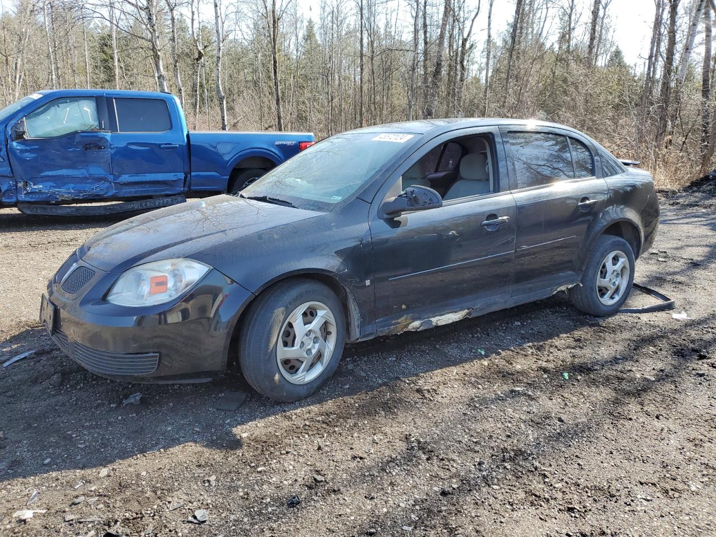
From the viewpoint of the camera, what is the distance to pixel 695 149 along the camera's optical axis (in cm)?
1405

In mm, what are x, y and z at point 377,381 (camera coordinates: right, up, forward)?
(129, -755, 3582)

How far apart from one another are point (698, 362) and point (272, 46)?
60.6ft

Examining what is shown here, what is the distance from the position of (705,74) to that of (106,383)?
16909 millimetres

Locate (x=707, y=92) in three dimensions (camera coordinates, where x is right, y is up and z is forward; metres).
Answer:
(9.61, 4.84, 14.79)

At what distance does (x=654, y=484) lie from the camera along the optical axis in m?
2.58

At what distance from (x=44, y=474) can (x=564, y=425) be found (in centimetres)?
273

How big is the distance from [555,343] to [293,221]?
7.81 ft

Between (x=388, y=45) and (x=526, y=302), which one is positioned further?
(x=388, y=45)

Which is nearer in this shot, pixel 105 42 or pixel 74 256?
pixel 74 256

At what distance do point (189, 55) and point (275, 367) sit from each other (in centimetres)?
3619

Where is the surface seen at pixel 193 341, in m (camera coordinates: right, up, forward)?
(-0.90, -0.40, 2.94)

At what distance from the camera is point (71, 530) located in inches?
86.4

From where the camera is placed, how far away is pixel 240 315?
307cm

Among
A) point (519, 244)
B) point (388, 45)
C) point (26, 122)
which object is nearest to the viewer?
point (519, 244)

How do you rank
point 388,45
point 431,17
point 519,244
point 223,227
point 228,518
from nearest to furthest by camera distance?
point 228,518 < point 223,227 < point 519,244 < point 431,17 < point 388,45

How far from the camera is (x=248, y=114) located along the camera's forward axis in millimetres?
31156

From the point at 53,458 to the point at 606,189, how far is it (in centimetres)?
449

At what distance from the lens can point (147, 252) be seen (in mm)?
3084

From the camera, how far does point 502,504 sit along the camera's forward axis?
7.94 ft

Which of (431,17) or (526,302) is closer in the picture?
(526,302)

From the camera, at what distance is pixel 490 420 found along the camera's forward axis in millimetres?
3133

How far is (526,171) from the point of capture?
428 cm
